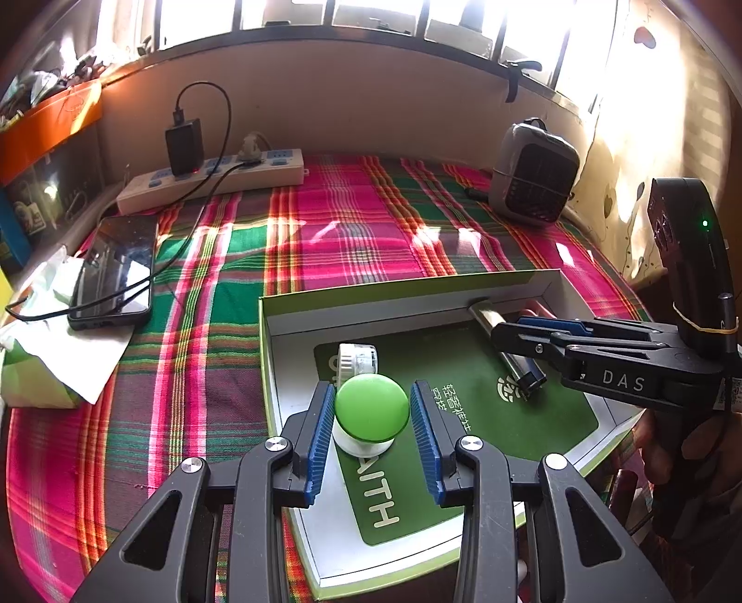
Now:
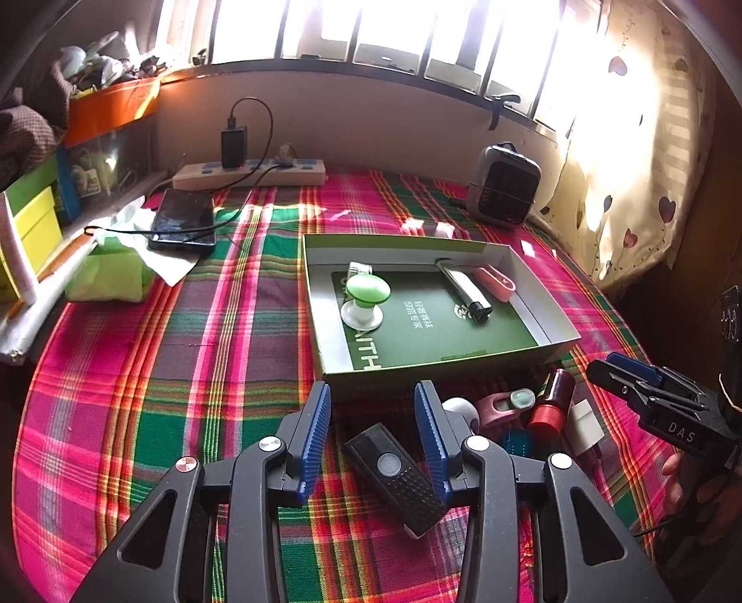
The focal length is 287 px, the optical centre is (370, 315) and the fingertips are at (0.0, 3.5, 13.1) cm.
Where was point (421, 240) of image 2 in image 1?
[446, 280]
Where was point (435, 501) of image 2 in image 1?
out of view
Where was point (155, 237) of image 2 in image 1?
[74, 315]
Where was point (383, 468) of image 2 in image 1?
out of view
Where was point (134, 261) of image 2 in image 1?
[45, 368]
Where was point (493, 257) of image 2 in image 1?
[539, 285]
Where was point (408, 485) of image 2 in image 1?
out of view
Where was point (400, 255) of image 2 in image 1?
[417, 304]
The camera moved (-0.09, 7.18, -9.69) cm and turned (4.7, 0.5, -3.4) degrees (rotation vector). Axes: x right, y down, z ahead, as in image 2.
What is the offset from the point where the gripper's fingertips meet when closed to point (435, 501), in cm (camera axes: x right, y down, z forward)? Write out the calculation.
Same point in image 1: out of view, so can't triangulate
Depth by eye ≈ 12.3 cm
Right of the camera ≈ 3.4 cm
Down from the camera ≈ 9.6 cm
Offset = (right, down, depth) - fingertips = (3.4, 9.6, 12.3) - (0.0, 3.5, 13.1) = (3.4, 6.1, -0.8) cm
Between the fingers? no
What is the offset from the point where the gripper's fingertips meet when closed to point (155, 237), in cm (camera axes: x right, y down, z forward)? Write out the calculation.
Same point in image 1: (74, 315)
Lens distortion: too large to triangulate
Depth by eye ≈ 21.4 cm
Right of the camera ≈ -21.0 cm
Down from the camera ≈ -7.6 cm
Offset = (right, down, depth) - fingertips = (-21.0, -7.6, 21.4) - (0.0, 3.5, 13.1) = (-21.0, -11.1, 8.3) cm
Between the fingers? no
